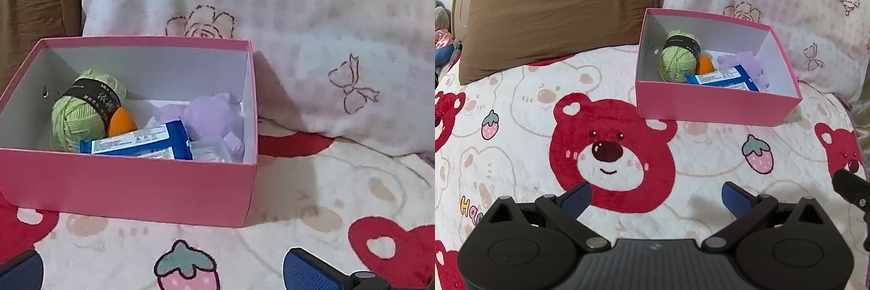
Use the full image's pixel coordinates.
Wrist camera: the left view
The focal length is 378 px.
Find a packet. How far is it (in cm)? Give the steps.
Location: (139, 142)
Edge pixels: (95, 139), (190, 139)
Size in the image = 190 - 95 = 95 px
Physical size ~ 10.7 cm
Depth = focal length * physical size / size in the image = 378 * 10.7 / 95 = 42.6 cm
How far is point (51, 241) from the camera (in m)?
0.399
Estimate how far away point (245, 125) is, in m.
0.441
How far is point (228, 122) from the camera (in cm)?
45.4
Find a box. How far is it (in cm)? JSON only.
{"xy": [124, 182], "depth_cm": 36.0}
